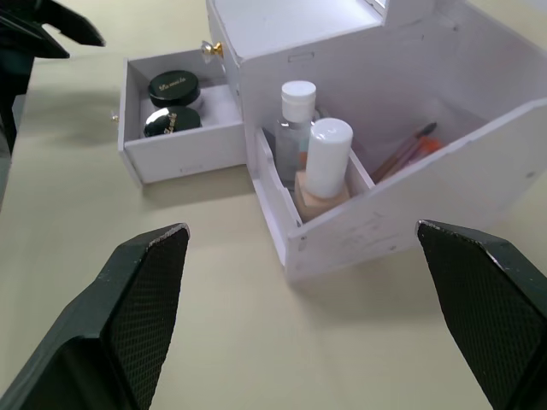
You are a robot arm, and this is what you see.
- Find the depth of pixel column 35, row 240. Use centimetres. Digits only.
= 28.4
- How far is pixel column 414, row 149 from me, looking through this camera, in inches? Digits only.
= 12.0
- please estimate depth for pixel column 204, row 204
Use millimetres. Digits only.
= 307
